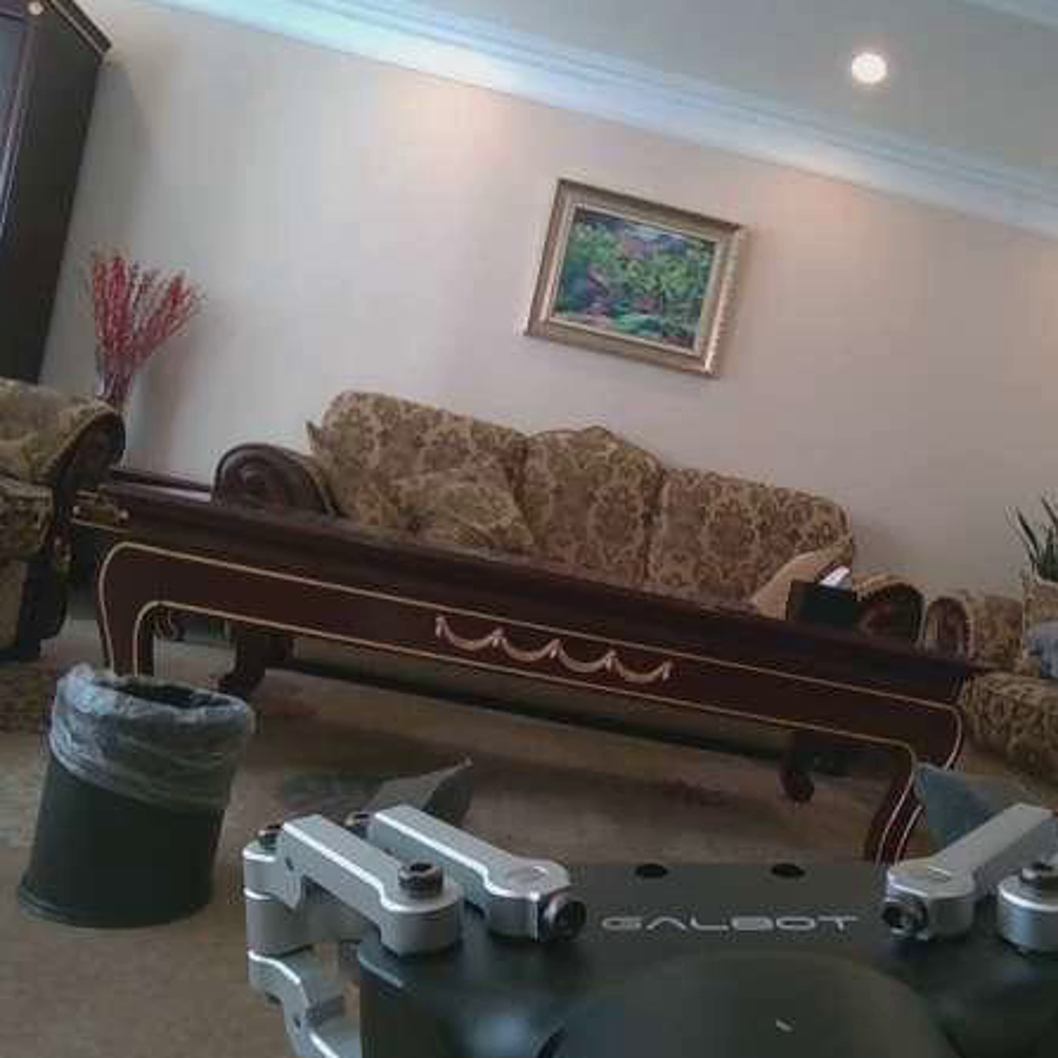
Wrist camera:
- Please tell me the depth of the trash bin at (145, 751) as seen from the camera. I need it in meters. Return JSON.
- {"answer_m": 1.119}
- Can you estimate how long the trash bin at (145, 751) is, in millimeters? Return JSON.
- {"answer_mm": 333}
